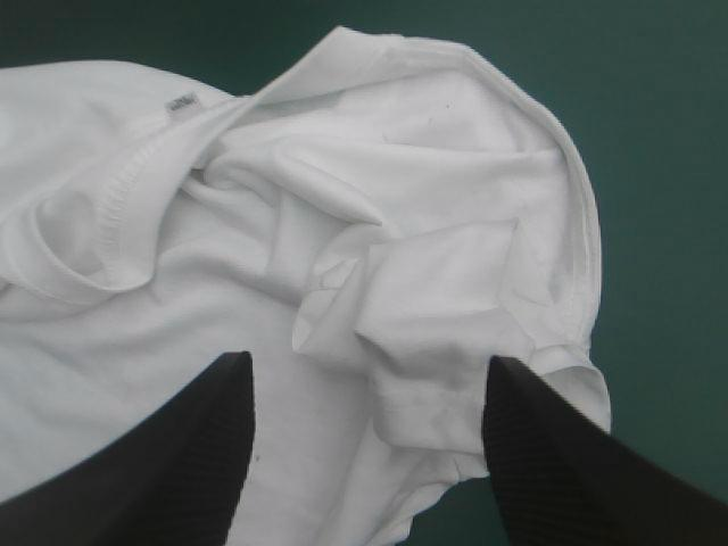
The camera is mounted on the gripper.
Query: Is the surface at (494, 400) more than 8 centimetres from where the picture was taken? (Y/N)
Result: Y
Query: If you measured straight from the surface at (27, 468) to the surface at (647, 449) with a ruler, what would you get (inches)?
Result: roughly 11.3 inches
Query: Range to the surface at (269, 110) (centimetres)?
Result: I'd estimate 26.2 centimetres.
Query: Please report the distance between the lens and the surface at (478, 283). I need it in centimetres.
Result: Approximately 21.8 centimetres.
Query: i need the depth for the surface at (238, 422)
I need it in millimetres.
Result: Maybe 108 millimetres.
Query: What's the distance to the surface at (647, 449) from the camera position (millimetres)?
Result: That's 221 millimetres.
